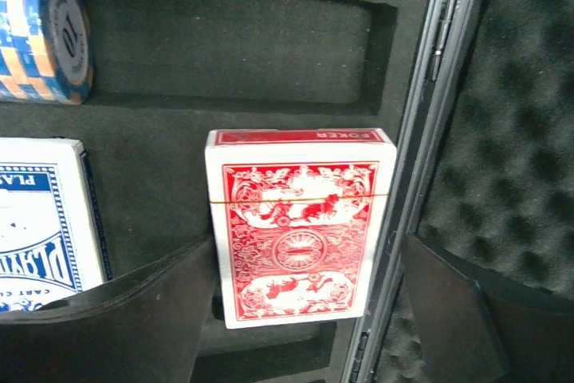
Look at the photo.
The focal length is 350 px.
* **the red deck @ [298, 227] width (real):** 6.6 cm
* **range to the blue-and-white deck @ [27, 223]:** 11.7 cm
